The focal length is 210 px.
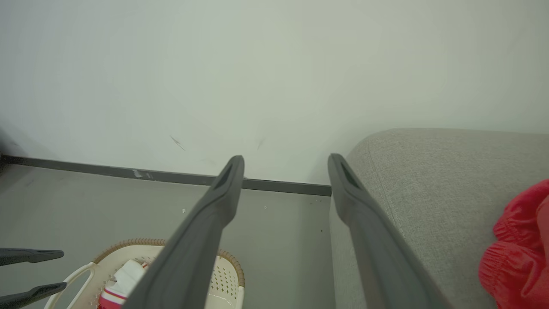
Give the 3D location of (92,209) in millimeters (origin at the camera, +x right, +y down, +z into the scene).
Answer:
(-569, 172, 642)

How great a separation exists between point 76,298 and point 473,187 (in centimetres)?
58.3

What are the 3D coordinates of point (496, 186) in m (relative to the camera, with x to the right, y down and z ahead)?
(0.237, 0.034, 0.220)

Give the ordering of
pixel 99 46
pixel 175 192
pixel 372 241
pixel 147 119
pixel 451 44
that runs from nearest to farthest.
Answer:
pixel 372 241 → pixel 451 44 → pixel 99 46 → pixel 147 119 → pixel 175 192

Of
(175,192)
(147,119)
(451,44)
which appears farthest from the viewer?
(175,192)

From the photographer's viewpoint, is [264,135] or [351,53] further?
[264,135]

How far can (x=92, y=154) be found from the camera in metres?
0.711

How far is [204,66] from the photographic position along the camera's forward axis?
46.1cm

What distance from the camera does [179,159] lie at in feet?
2.175

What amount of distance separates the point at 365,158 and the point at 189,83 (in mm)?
413

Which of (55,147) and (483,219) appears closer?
(483,219)

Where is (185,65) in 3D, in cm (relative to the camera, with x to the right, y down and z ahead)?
(-19.9, -19.7, 46.7)

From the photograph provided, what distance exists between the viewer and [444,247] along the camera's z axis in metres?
0.185

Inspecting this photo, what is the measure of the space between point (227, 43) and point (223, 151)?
0.953ft

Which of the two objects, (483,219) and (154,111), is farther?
(154,111)

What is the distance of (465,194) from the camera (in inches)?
8.60

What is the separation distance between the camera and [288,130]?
53.5 centimetres

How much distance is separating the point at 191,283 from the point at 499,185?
30.9 centimetres

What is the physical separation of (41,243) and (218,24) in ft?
2.434

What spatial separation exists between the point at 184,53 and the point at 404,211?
48.7 cm

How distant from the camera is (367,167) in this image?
0.308 meters

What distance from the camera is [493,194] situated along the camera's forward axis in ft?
0.693

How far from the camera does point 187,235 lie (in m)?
0.066
